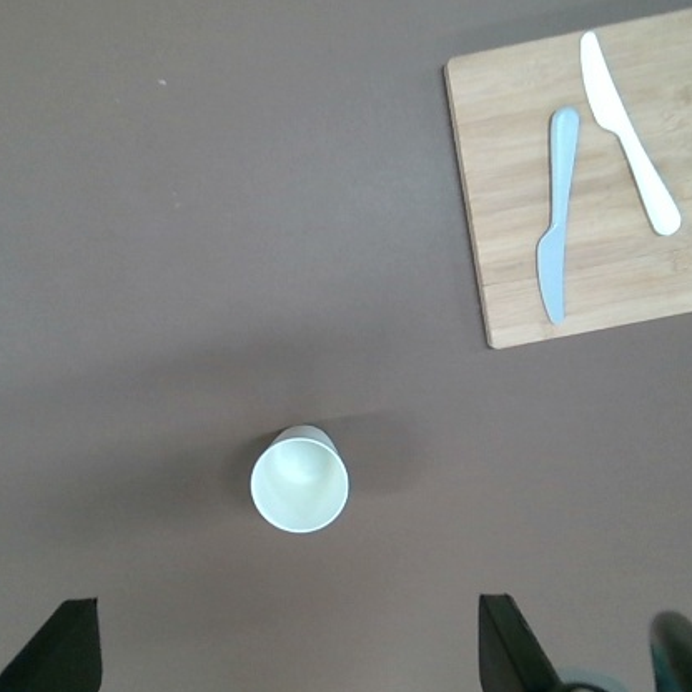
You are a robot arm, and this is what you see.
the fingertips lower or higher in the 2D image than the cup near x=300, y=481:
lower
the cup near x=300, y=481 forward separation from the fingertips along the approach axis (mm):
401
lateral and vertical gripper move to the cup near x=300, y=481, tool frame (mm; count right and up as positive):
-13, -84
